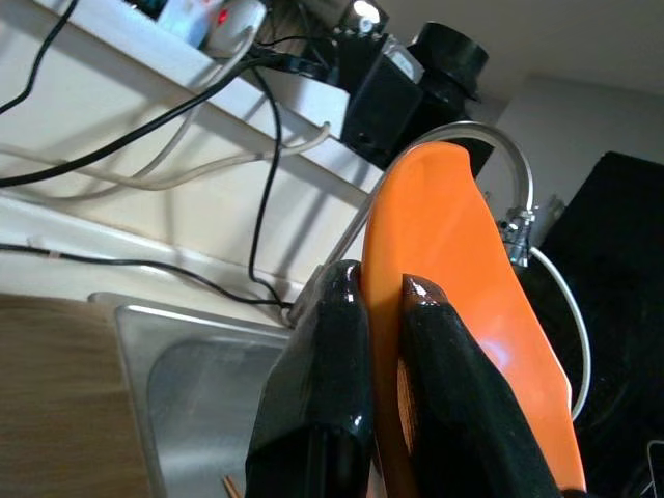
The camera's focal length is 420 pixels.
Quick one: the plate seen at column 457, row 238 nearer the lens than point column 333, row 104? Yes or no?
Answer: Yes.
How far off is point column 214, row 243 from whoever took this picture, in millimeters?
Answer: 515 millimeters.
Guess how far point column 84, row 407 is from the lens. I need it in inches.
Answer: 10.5 inches.
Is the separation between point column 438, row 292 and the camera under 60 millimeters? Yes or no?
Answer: No.
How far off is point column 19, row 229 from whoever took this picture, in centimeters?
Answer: 38.0 centimeters.
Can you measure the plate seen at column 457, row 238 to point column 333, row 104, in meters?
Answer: 0.327 meters.
